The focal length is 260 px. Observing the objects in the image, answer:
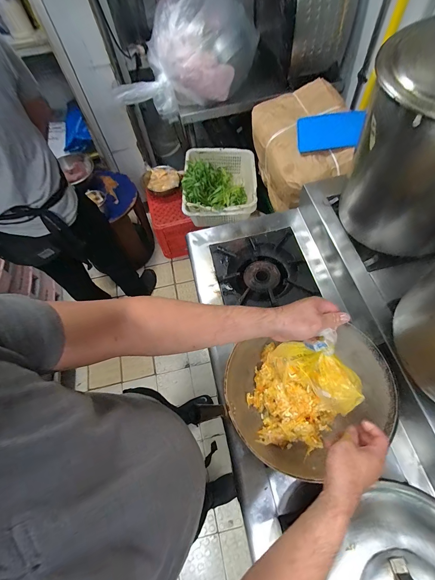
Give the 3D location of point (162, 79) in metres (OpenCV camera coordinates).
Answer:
(-0.260, -1.016, 1.433)

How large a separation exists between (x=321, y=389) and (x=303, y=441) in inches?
6.46

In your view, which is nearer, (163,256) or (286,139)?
(286,139)

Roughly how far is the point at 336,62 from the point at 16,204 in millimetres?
1649

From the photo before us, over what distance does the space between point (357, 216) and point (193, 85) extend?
1.126m

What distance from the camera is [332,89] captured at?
50.14 inches

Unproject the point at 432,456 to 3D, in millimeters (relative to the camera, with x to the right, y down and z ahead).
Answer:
(537, 417, 582)

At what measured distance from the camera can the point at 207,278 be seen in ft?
2.952

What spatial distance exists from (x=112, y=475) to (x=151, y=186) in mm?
2148

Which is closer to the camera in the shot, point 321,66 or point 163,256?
point 321,66

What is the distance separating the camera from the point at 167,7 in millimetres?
1387

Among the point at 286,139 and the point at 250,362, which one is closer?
the point at 250,362

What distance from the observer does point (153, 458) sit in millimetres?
309

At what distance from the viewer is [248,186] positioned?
1.566m

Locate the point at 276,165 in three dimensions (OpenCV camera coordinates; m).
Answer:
(0.269, -0.536, 1.221)

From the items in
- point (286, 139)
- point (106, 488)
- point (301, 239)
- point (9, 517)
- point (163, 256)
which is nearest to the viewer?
point (9, 517)

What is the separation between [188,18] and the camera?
134.5 cm

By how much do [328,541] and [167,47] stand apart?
191.9 centimetres

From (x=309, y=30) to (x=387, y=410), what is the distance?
1659mm

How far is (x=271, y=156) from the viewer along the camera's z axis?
4.103 ft

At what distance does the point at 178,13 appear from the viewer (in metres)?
1.347

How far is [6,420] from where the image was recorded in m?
0.195

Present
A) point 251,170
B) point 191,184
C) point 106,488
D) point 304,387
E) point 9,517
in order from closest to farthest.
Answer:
1. point 9,517
2. point 106,488
3. point 304,387
4. point 191,184
5. point 251,170
